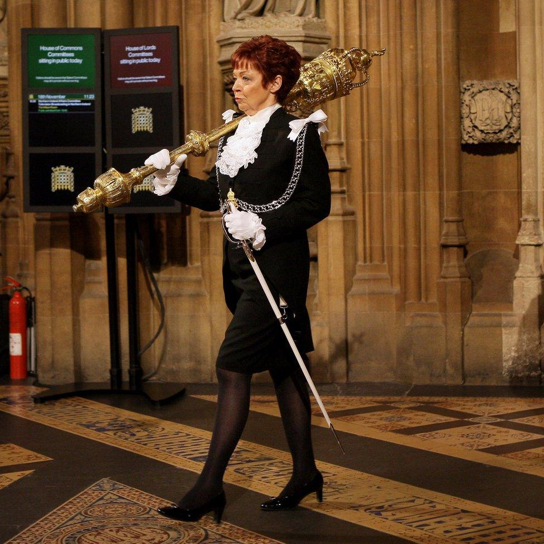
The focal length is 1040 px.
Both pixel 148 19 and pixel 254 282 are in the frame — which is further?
pixel 148 19

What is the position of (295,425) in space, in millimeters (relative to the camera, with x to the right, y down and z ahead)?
(84, 557, 3775)

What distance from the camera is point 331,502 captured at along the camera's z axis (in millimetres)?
3889

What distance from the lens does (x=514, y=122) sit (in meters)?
6.91

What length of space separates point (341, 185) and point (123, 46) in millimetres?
1723

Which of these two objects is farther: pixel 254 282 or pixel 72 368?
pixel 72 368

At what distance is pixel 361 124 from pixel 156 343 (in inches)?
82.0

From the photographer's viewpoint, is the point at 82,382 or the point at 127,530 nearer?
the point at 127,530

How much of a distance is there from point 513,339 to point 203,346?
2091mm

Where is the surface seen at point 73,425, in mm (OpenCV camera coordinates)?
(-1074, 832, 5621)

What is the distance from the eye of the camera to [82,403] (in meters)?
6.33

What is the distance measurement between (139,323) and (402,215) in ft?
6.47

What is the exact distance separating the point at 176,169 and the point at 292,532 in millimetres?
1329

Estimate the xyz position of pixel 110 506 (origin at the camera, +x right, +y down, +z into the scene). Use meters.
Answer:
(-0.60, 0.87, 3.86)

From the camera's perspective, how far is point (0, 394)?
6.73 meters

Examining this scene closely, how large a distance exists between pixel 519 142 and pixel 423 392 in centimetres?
182

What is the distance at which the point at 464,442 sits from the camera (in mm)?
4992

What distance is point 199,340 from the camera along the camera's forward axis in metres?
7.18

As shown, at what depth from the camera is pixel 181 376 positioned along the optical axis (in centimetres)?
721

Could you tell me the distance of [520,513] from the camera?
3.71 meters

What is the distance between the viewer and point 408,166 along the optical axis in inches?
275
